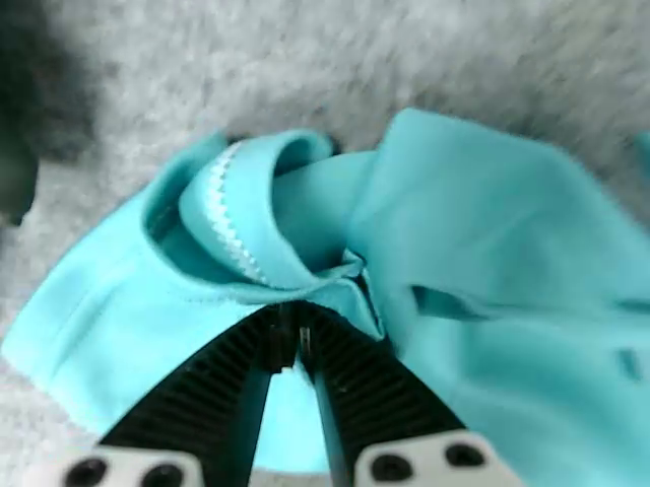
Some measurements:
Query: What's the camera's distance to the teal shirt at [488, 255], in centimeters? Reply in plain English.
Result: Judging by eye, the teal shirt at [488, 255] is 12.6 cm from the camera.
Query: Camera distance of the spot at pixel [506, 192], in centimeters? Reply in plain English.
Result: The depth of the spot at pixel [506, 192] is 11.7 cm.
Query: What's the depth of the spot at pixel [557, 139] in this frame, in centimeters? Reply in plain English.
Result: The range from the camera to the spot at pixel [557, 139] is 11.4 cm.
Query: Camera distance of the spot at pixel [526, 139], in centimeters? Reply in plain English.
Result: The camera is separated from the spot at pixel [526, 139] by 11.3 cm.
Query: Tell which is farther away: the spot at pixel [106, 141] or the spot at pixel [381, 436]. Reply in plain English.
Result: Checking the spot at pixel [106, 141] against the spot at pixel [381, 436], the farther from the camera turns out to be the spot at pixel [106, 141].
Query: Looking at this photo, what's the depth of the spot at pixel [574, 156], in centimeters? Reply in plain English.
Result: The distance between the lens and the spot at pixel [574, 156] is 11.7 cm.
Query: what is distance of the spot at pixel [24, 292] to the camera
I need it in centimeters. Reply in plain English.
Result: In camera coordinates, the spot at pixel [24, 292] has a depth of 16.2 cm.
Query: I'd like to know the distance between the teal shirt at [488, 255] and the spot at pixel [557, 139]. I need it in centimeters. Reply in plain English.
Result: A string stretched from the teal shirt at [488, 255] to the spot at pixel [557, 139] would measure 3.4 cm.
